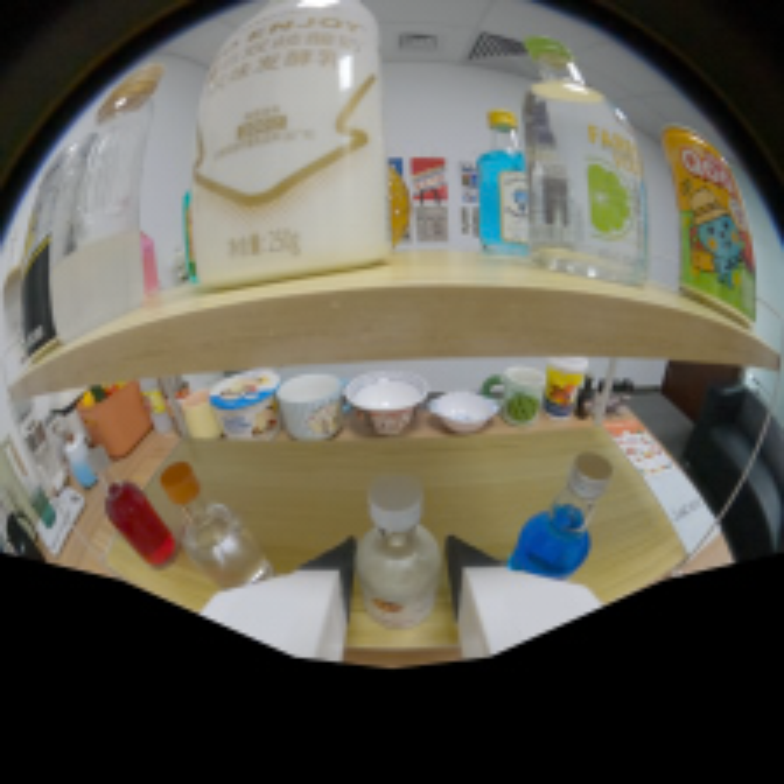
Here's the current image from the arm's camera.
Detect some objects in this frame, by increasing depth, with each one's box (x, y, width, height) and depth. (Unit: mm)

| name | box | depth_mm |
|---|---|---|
| blue liquid bottle | [508, 452, 104, 126] | 112 |
| clear bottle with orange cap | [161, 462, 112, 126] | 116 |
| blue liquid bottle | [476, 108, 52, 148] | 120 |
| white ceramic cup | [276, 374, 67, 67] | 497 |
| green and white mug | [480, 368, 66, 59] | 526 |
| ceramic bowl | [427, 392, 73, 42] | 574 |
| ceramic bowl | [346, 371, 84, 63] | 579 |

